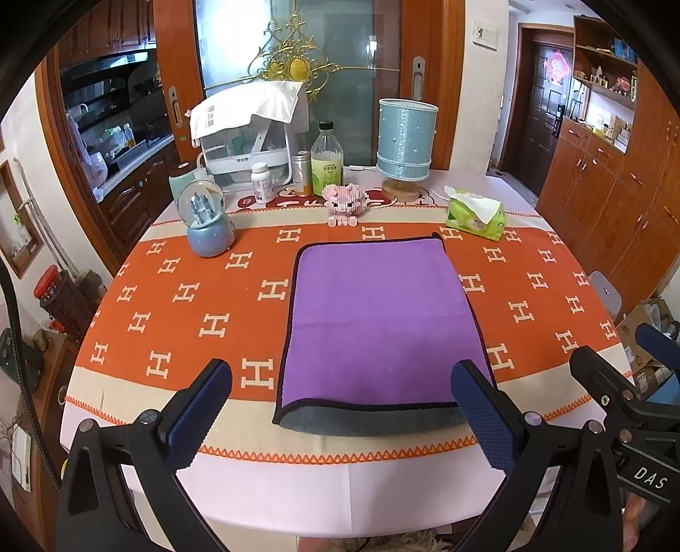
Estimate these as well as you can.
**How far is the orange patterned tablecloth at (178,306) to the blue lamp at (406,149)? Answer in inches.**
22.0 inches

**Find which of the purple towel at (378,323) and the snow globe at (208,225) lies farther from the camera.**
The snow globe

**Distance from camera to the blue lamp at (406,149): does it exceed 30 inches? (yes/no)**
No

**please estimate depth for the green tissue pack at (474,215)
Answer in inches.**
19.0 inches

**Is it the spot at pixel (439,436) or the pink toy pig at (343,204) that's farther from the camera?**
The pink toy pig at (343,204)

